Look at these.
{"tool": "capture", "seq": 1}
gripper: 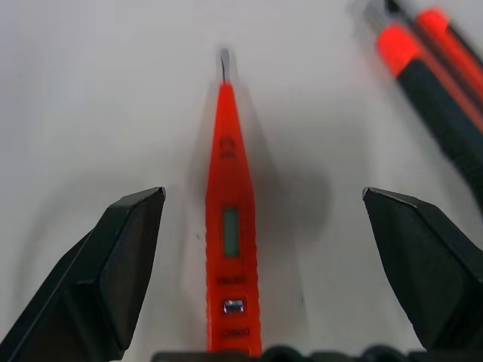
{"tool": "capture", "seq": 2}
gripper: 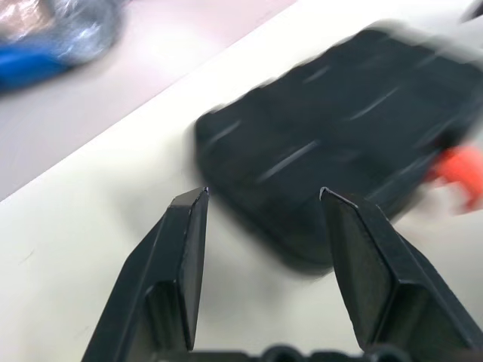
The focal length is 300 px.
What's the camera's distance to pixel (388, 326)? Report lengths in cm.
6.5 centimetres
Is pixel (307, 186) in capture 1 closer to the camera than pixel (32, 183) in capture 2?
yes
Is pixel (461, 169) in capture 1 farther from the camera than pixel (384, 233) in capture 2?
yes
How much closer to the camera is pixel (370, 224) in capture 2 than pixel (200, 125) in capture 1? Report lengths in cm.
4.4 centimetres
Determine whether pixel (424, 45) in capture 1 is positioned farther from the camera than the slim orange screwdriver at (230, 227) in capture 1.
yes
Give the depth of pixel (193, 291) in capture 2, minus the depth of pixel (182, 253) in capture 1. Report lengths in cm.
-3.4 centimetres
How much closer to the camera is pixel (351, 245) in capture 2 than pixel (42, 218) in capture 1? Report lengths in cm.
2.9 centimetres
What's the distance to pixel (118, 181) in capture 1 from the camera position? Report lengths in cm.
11.0 centimetres
